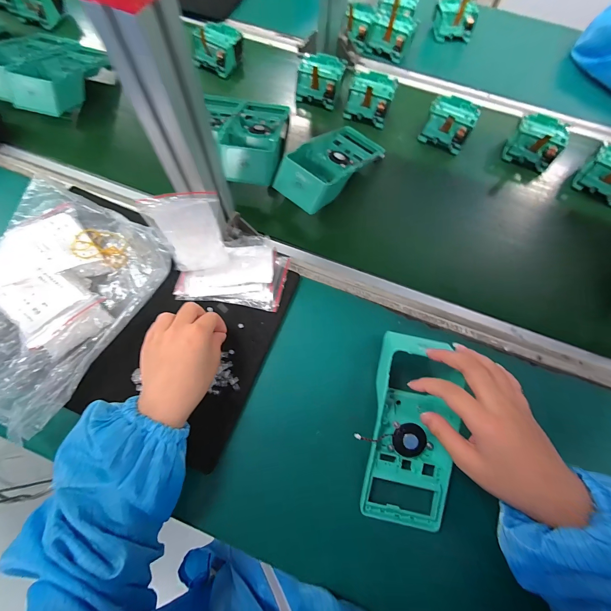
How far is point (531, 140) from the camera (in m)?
0.46
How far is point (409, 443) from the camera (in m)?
0.28
